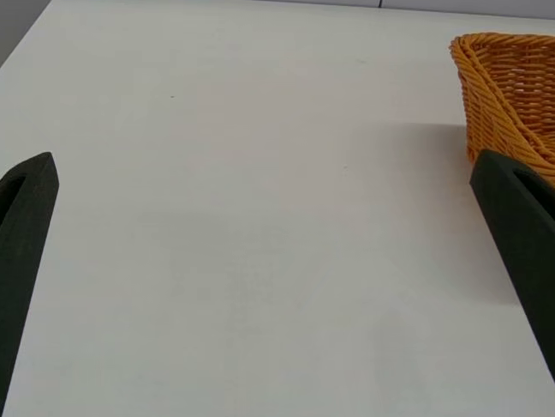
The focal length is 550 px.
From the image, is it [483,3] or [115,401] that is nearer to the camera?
[115,401]

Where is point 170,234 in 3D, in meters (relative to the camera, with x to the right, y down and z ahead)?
(-0.076, 0.018, 0.382)

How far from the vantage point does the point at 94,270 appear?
0.350 meters

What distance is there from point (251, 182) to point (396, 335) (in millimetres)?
163

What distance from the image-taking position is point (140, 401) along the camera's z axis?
11.37 inches

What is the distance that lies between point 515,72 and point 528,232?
45.9 cm

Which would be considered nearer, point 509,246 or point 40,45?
point 509,246

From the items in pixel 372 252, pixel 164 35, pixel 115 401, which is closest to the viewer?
pixel 115 401

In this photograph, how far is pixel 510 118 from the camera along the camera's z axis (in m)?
0.371

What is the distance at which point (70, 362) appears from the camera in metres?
0.300

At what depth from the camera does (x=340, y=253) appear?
1.278 ft

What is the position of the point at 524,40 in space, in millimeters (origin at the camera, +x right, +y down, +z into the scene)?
(218, -149, 502)

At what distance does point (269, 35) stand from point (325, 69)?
9.4 centimetres

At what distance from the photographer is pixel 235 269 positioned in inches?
14.42

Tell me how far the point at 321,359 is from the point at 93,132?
0.897 ft

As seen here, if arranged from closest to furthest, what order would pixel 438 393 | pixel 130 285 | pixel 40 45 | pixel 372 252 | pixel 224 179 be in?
pixel 438 393
pixel 130 285
pixel 372 252
pixel 224 179
pixel 40 45

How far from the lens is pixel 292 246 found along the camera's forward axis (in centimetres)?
38.8

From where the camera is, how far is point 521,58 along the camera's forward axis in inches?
20.06

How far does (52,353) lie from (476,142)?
1.166 ft

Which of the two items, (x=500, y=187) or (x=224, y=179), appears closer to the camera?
(x=500, y=187)

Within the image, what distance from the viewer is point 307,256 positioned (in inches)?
15.12

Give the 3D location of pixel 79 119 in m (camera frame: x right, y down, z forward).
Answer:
(-0.176, -0.078, 0.473)

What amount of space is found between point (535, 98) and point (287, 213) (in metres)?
0.279
